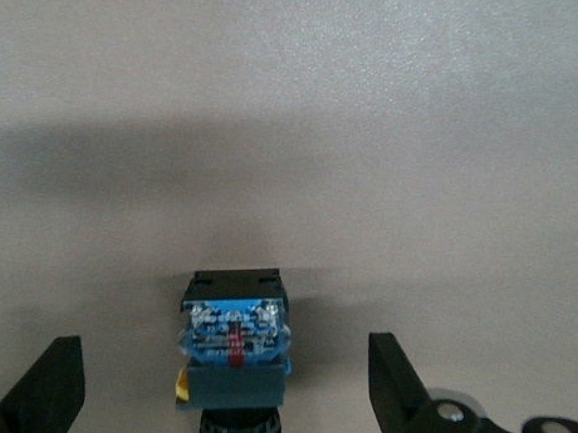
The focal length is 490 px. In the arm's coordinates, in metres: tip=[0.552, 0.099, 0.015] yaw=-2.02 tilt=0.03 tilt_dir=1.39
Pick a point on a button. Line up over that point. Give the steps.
Button: pixel (233, 345)
Where the gripper would land: (226, 343)
Offset right in the image: about 0.003 m
Offset up in the image: about 0.006 m
Image right, in the arm's axes = (cos(yaw), sin(yaw)) = (cos(-2.02), sin(-2.02)) = (-0.434, -0.901)
Image up, in the arm's axes = (-sin(yaw), cos(yaw)) = (0.901, -0.434)
Move = offset right * image right + offset up * image up = 0.003 * (-0.434, -0.901) + 0.006 * (0.901, -0.434) = (0.004, -0.005) m
Goal = tip + move = (0.552, 0.099) + (0.004, -0.005) = (0.556, 0.094) m
Distance to move = sqrt(0.004^2 + (-0.005)^2) = 0.006 m
Lined up to begin with (within 0.02 m)? 0.006 < 0.02, so yes
